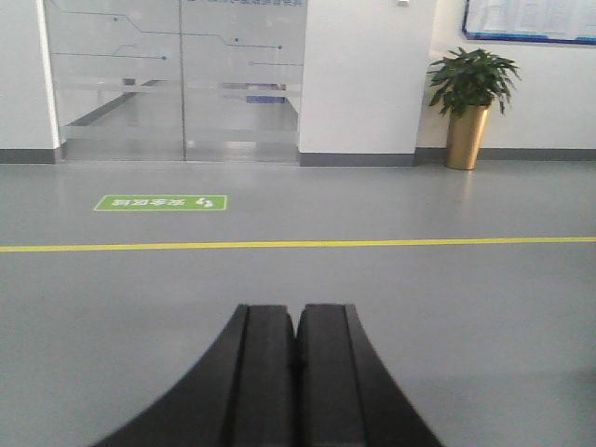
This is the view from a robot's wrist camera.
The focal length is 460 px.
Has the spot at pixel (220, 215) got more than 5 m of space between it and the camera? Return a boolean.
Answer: False
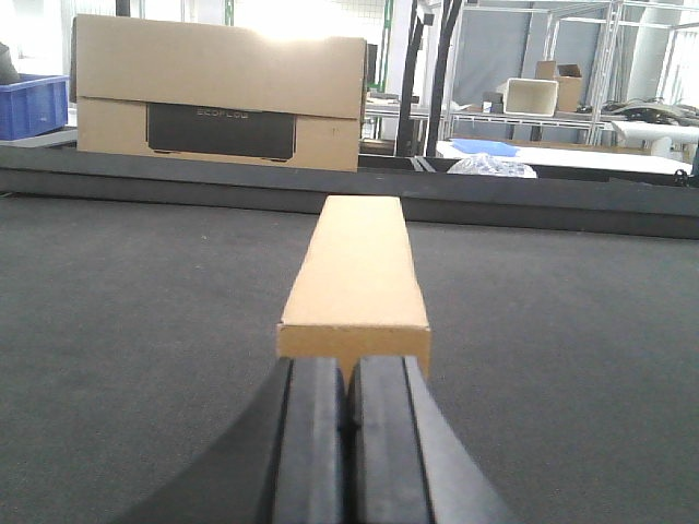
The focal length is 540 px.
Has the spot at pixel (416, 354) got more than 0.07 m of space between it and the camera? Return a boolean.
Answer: True
